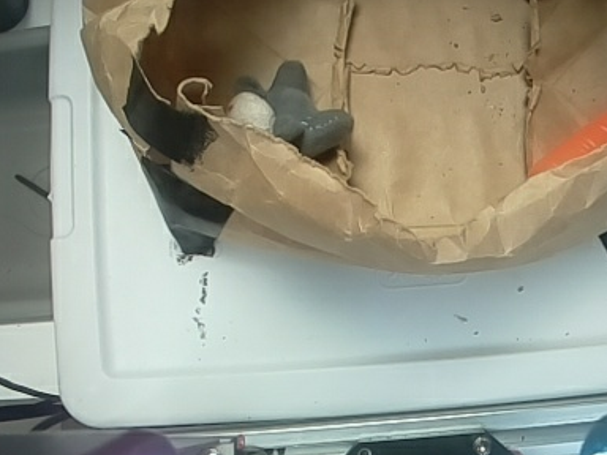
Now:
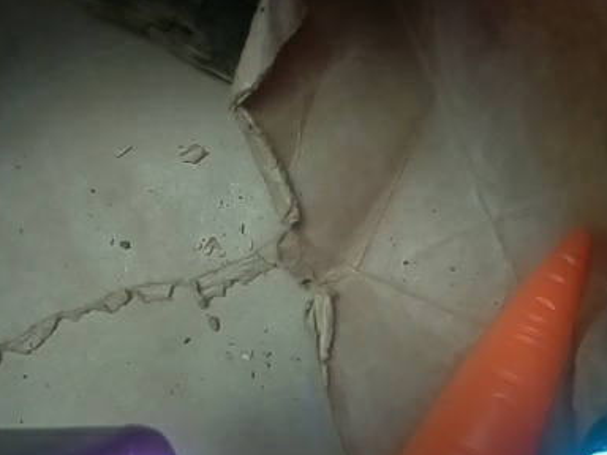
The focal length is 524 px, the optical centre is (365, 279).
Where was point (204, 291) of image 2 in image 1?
[483, 74]
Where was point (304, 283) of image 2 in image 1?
[528, 82]
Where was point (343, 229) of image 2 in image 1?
[551, 66]
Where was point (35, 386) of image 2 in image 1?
[401, 89]
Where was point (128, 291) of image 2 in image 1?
[452, 64]
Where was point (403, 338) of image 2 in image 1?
[563, 120]
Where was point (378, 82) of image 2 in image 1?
[585, 9]
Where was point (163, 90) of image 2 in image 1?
out of view
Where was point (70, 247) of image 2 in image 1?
[433, 39]
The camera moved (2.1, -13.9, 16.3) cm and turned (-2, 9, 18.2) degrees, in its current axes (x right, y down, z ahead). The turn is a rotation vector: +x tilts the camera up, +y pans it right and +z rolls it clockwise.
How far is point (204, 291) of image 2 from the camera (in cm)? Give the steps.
Match in image 1: (483, 74)
Lens distortion: small
With the camera's turn undone = (483, 74) rotated by (2, -9, -18.2) degrees = (329, 42)
Disparity in y = 42 − 291 = -249 px
Pixels from centre = 42 − 279 = -237 px
Depth = (focal length × move down − pixels from centre × move ahead) / disparity = (524 × (-13.9) − (-237) × 16.3) / (-249) = (-7283.6 − (-3863.1)) / (-249) = -3420.5 / (-249) = 13.7 cm
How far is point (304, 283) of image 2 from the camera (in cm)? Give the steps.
Match in image 1: (528, 82)
Lens distortion: small
With the camera's turn undone = (528, 82) rotated by (2, -9, -18.2) degrees = (374, 39)
Disparity in y = 39 − 283 = -244 px
Pixels from centre = 39 − 279 = -240 px
Depth = (focal length × move down − pixels from centre × move ahead) / disparity = (524 × (-13.9) − (-240) × 16.3) / (-244) = (-7283.6 − (-3912)) / (-244) = -3371.6 / (-244) = 13.8 cm
